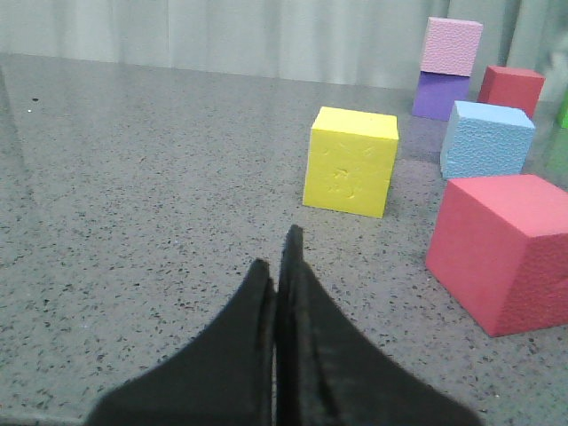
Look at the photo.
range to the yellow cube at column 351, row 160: 305 mm
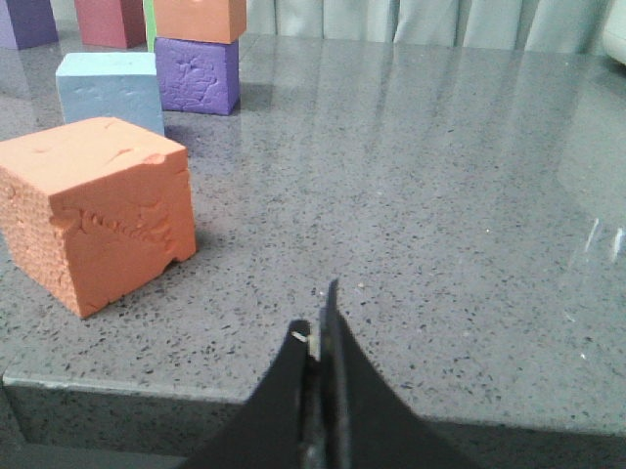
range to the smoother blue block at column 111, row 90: 305 mm
